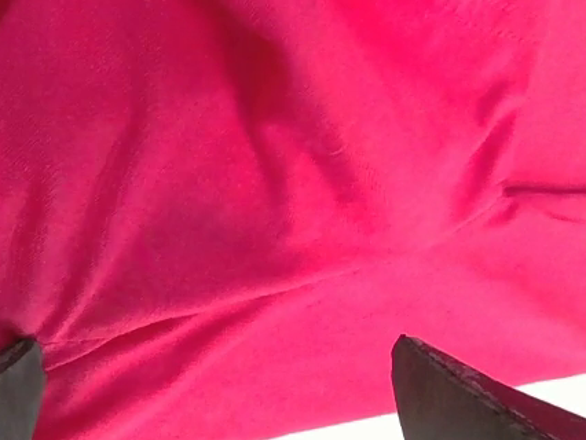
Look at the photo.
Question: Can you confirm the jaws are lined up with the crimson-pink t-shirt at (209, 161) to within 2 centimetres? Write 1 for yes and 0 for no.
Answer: 0

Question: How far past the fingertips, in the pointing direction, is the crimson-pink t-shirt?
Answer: 3.5 centimetres

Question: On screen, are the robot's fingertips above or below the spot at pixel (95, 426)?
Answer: above

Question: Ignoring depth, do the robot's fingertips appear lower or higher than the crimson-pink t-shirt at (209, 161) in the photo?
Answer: lower

